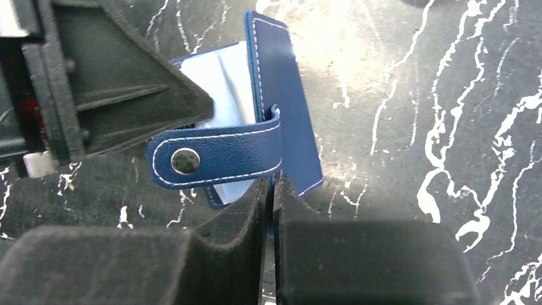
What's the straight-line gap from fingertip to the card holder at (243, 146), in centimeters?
Around 5.0 centimeters.
